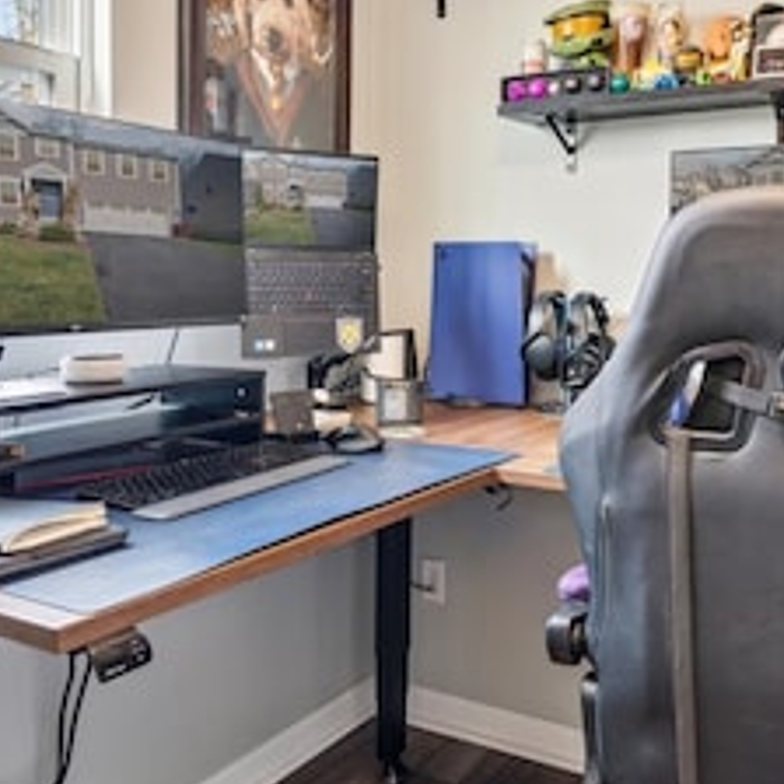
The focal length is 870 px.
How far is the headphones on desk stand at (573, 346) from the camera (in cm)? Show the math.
Opposite edges: (567, 293), (567, 401)
Real span ≈ 26.6 cm
Apparent span = 401 - 293 = 108 px
Distance from the camera = focal length × real span / apparent span = 870 × 26.6 / 108 = 214.3 cm
